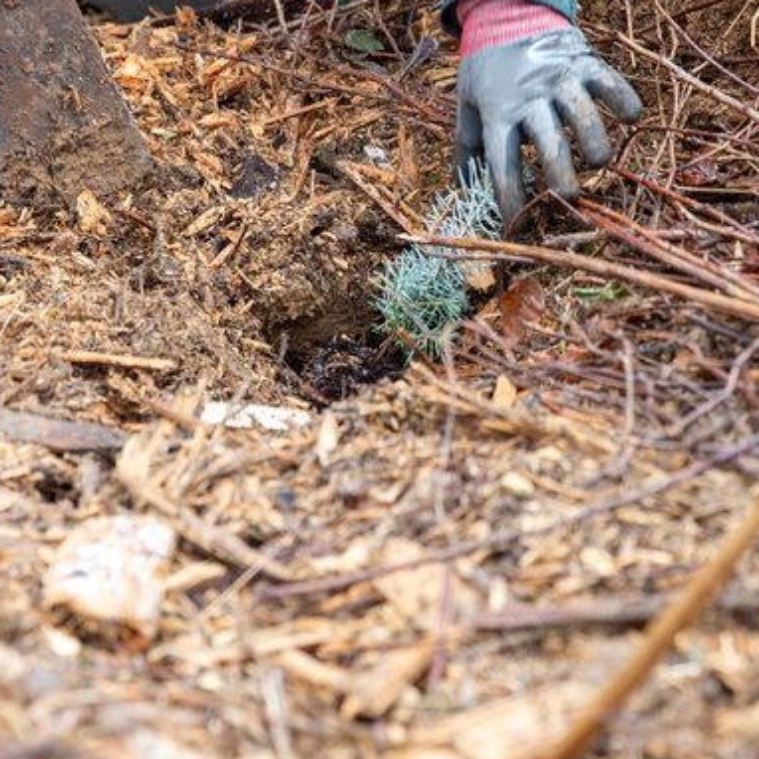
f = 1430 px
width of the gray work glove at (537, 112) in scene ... 13 cm
